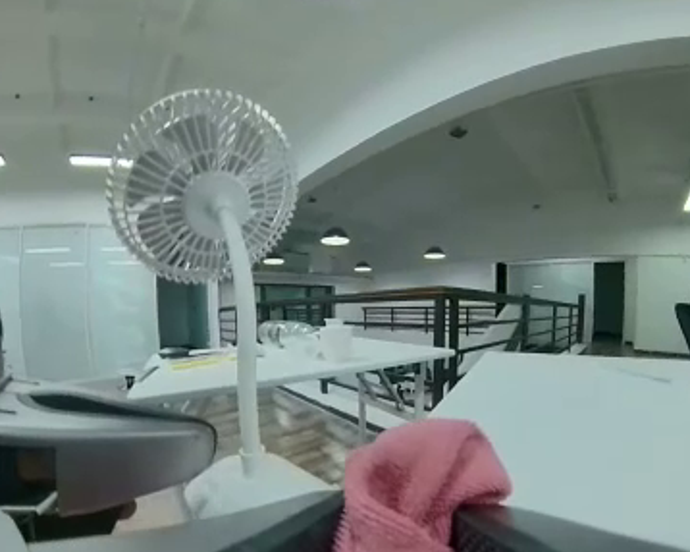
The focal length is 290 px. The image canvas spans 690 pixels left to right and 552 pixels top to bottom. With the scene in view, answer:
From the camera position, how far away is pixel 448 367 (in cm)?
155.9

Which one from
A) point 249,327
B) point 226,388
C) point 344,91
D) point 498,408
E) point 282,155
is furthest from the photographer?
point 344,91

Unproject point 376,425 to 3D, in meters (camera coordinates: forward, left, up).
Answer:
(1.728, -0.186, -0.976)

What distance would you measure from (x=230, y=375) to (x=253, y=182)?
456 millimetres

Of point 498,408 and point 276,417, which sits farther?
point 276,417

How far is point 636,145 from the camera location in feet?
9.364

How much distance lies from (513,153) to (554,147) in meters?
0.608

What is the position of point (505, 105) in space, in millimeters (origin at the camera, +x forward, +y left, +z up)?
(3041, -1798, 2155)

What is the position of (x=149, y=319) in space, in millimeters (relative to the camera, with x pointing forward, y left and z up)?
(4386, 3174, -558)

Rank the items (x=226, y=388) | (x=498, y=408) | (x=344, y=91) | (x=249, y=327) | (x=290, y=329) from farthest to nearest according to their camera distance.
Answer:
(x=344, y=91)
(x=290, y=329)
(x=226, y=388)
(x=498, y=408)
(x=249, y=327)

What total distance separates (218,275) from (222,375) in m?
0.397

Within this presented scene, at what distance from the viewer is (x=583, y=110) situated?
2709 millimetres

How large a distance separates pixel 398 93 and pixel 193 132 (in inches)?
86.01

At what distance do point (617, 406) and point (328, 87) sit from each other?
3180mm

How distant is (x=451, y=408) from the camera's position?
0.305 metres

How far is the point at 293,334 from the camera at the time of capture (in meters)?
0.911

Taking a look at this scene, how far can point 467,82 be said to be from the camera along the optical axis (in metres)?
1.485

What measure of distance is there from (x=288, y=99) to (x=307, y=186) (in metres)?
1.193

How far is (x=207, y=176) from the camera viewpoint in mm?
189

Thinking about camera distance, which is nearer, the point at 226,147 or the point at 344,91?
the point at 226,147

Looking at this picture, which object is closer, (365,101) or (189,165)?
(189,165)

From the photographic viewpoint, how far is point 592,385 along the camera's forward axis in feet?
1.099

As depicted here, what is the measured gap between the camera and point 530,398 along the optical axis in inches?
12.25
